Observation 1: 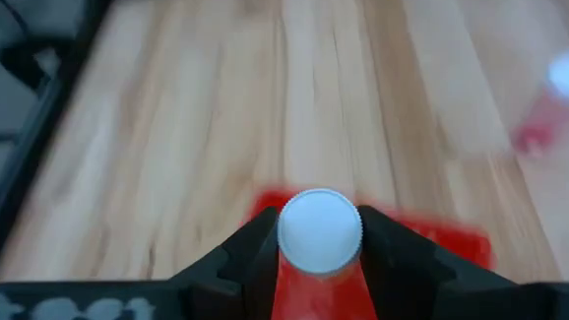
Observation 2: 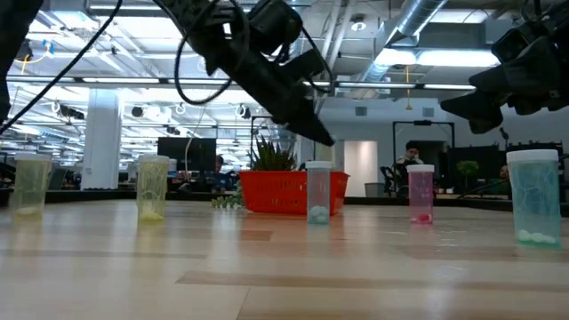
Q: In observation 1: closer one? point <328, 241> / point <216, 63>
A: point <328, 241>
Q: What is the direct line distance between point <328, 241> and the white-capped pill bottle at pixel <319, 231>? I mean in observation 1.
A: about 0.4 centimetres
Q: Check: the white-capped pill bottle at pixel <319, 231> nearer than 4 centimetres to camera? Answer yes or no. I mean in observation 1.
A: no
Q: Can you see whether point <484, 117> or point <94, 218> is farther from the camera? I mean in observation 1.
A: point <94, 218>
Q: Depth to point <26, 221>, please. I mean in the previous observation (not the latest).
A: about 28.2 centimetres
